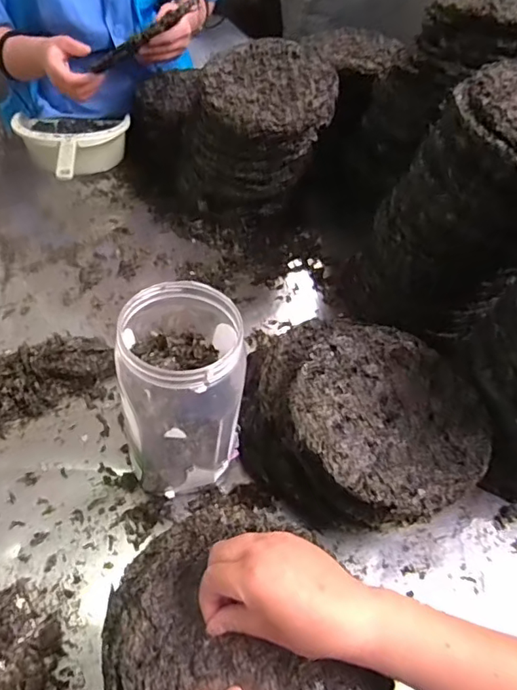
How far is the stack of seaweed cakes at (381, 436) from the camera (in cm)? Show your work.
Endpoints: (239, 423), (489, 423)
Physical size ~ 28.2 cm
Apparent size = 489 - 239 = 250 px
Focal length ~ 510 px
Depth = focal length * physical size / apparent size = 510 * 28.2 / 250 = 57.5 cm
